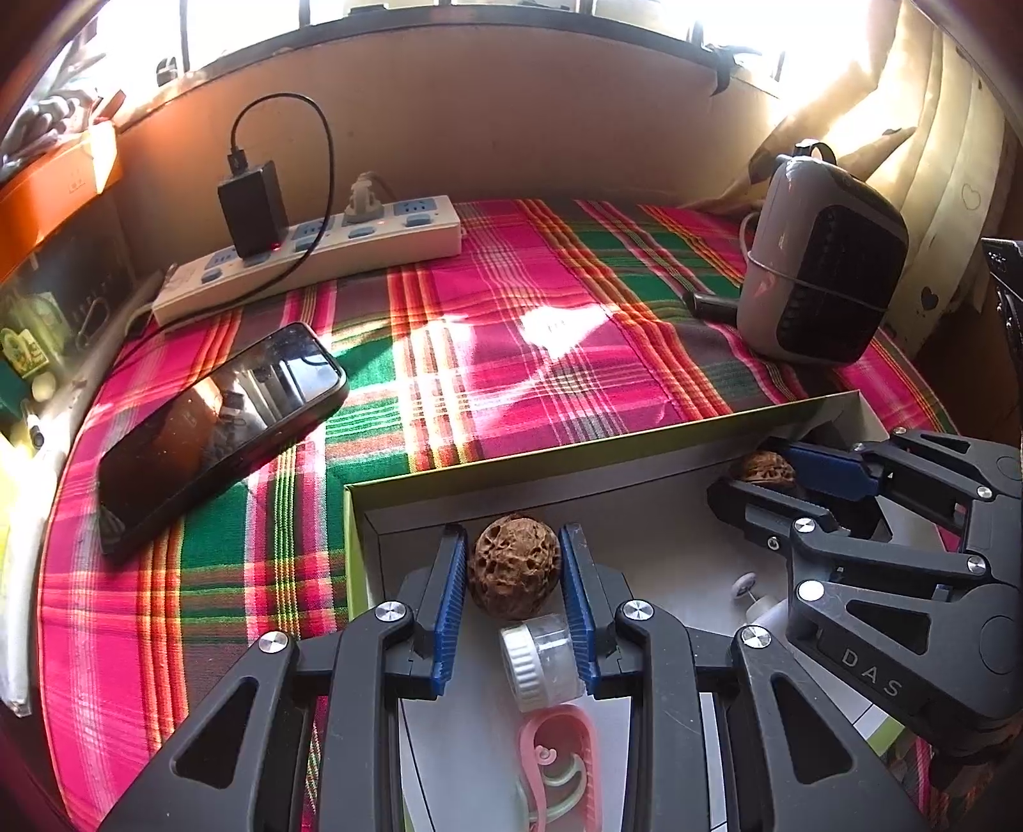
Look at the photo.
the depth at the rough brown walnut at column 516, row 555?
The camera is separated from the rough brown walnut at column 516, row 555 by 4.0 inches.
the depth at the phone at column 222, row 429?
The camera is separated from the phone at column 222, row 429 by 5.8 inches.
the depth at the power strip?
The camera is separated from the power strip by 9.4 inches.
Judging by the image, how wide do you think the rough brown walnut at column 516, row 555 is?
The rough brown walnut at column 516, row 555 is roughly 1.0 inches across.
